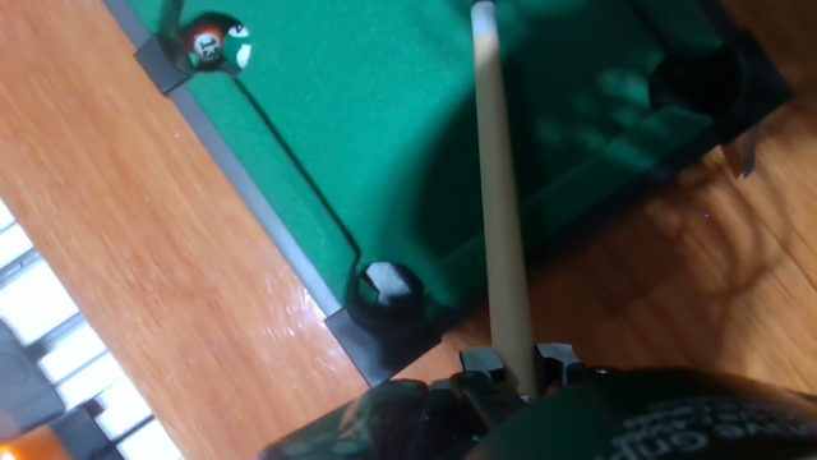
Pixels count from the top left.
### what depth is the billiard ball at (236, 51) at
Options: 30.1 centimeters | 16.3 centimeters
30.1 centimeters

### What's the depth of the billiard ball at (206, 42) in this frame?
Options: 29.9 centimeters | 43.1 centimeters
29.9 centimeters

